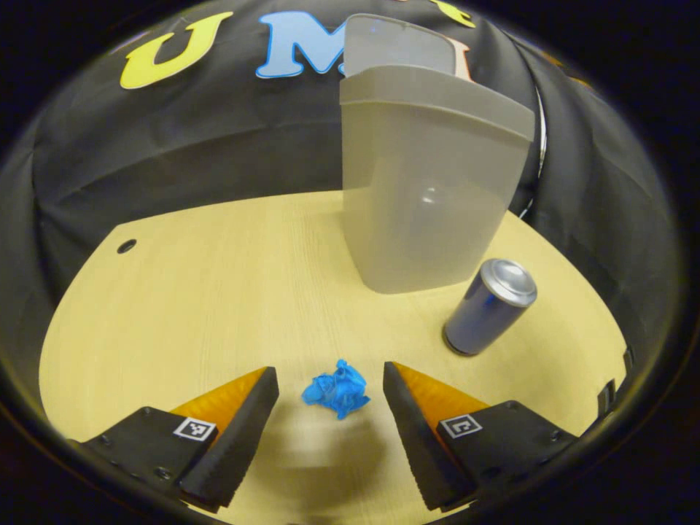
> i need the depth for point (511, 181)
21.6 centimetres
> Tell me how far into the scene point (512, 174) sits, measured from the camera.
20.9 centimetres
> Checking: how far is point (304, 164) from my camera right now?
57.8 centimetres
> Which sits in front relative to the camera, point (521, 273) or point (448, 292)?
point (521, 273)
